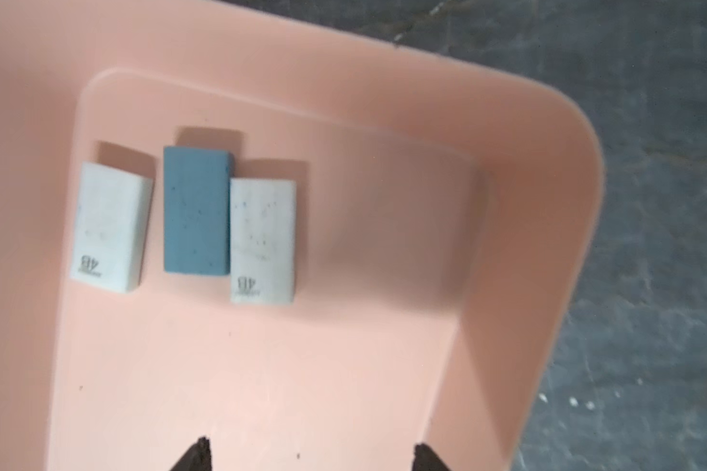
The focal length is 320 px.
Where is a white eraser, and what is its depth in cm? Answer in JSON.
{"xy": [112, 213], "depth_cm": 12.4}
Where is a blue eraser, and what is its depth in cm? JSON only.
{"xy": [195, 169], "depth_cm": 12.0}
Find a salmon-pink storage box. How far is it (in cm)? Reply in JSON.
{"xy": [439, 157], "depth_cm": 12.7}
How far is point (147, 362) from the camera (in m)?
0.140
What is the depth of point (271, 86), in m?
0.117
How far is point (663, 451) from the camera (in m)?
0.147
